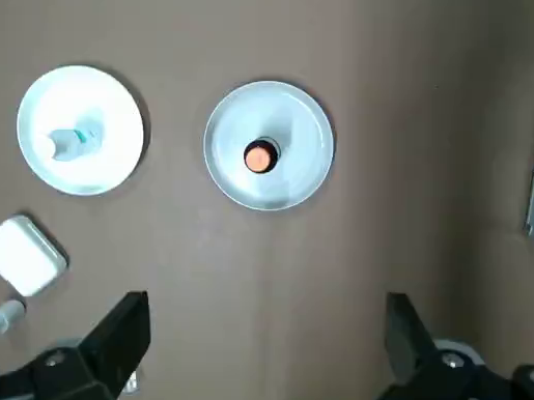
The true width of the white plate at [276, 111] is 0.185 metres.
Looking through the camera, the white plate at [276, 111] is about 0.578 metres away.
